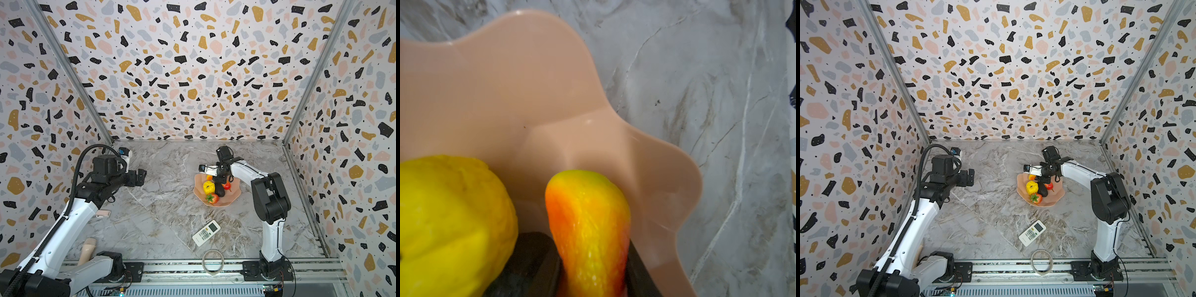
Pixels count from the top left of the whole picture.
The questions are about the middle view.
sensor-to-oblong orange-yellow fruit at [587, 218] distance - 7.2 cm.
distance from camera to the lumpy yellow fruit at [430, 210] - 4.9 cm.
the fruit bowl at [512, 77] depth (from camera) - 7.5 cm.
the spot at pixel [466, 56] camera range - 6.7 cm.
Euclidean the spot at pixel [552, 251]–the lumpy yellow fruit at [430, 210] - 5.0 cm.
